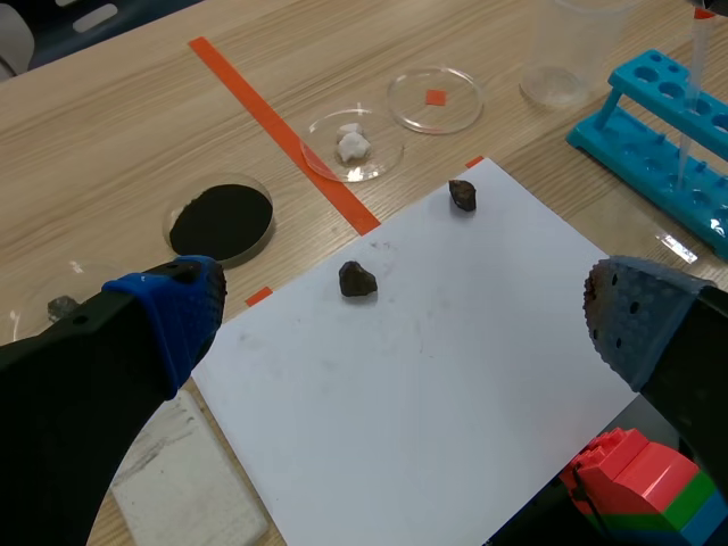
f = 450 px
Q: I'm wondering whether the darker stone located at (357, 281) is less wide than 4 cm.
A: yes
